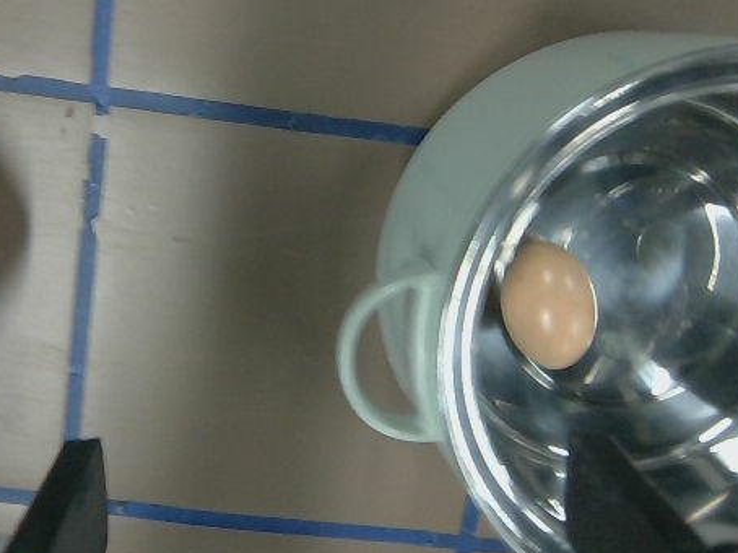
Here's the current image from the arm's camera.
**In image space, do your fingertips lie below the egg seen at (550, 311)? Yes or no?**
Yes

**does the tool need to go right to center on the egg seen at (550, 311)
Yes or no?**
Yes

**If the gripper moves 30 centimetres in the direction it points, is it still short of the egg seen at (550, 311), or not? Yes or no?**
No

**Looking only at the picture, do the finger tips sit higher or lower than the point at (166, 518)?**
Higher

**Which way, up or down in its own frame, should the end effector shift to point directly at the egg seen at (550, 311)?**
Down

